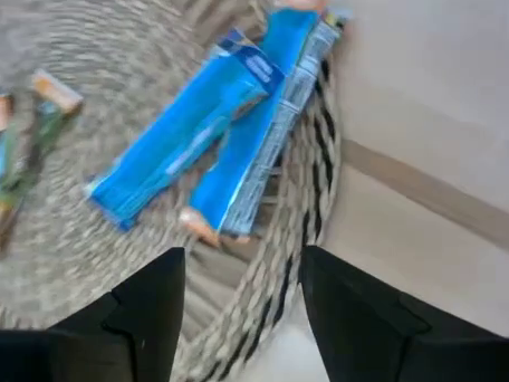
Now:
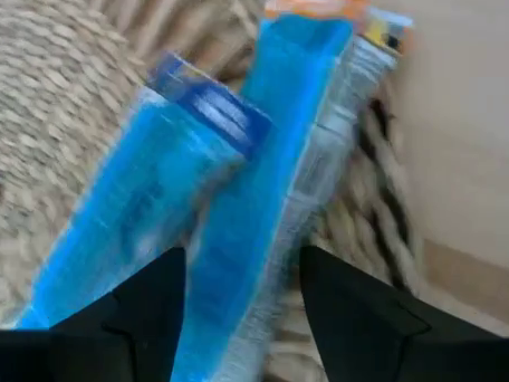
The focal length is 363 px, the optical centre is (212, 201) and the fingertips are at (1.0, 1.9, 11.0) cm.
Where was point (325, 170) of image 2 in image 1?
[300, 90]
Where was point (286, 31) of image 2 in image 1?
[283, 16]
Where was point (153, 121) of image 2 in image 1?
[219, 65]
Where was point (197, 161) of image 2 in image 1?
[241, 89]
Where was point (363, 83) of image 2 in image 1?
[321, 44]
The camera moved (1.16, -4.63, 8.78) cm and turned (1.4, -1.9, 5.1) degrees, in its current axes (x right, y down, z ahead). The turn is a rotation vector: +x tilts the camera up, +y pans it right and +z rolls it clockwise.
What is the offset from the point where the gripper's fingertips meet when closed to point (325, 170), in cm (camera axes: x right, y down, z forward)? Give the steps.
Match in image 1: (300, 90)
Lens distortion: small
Without the rotation = (300, 90) rotated by (-1.4, 1.9, -5.1) degrees = (302, 91)
Disparity in y = 91 - 170 = -79 px
Pixels from centre = 91 - 201 = -110 px
Depth = (focal length × move down - pixels from centre × move ahead) / disparity = (363 × (-4.63) - (-110) × 8.78) / (-79) = (-1680.69 - (-965.8)) / (-79) = -714.89 / (-79) = 9.0 cm
Right of the camera = (x - centre x) × depth / focal length = (325 - 212) × 9.0 / 363 = 2.8 cm
Down from the camera = (y - centre y) × depth / focal length = (170 - 201) × 9.0 / 363 = -0.8 cm
Offset = (right, down, depth) - fingertips = (2.8, -0.8, 9.0) - (1.0, 1.9, 11.0) = (1.8, -2.7, -2.0) cm
Is that point where the fingertips would close? no
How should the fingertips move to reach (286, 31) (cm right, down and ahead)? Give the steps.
Match in image 1: (283, 16)
Lens distortion: small
Without the rotation = (283, 16) rotated by (-1.4, 1.9, -5.1) degrees = (278, 20)
Disparity in y = 20 - 31 = -11 px
Pixels from centre = 20 - 201 = -181 px
Depth = (focal length × move down - pixels from centre × move ahead) / disparity = (363 × (-4.63) - (-181) × 8.78) / (-11) = (-1680.69 - (-1589.18)) / (-11) = -91.51 / (-11) = 8.3 cm
Right of the camera = (x - centre x) × depth / focal length = (286 - 212) × 8.3 / 363 = 1.7 cm
Down from the camera = (y - centre y) × depth / focal length = (31 - 201) × 8.3 / 363 = -3.9 cm
Offset = (right, down, depth) - fingertips = (1.7, -3.9, 8.3) - (1.0, 1.9, 11.0) = (0.7, -5.8, -2.7) cm
Is that point where the fingertips would close? no
